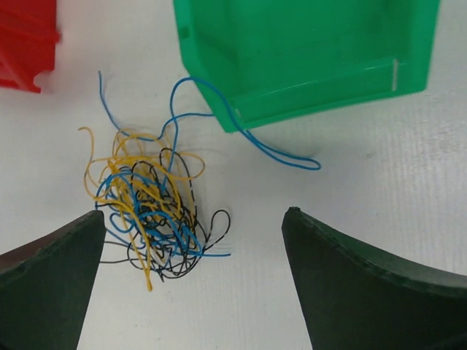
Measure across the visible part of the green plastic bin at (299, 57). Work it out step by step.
Real span ≈ 12.7 cm
Edge pixels: (184, 64), (429, 64)
Span in pixels = 429 − 184 = 245 px
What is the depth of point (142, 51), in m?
0.279
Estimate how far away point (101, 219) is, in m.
0.143
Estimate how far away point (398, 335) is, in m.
0.066
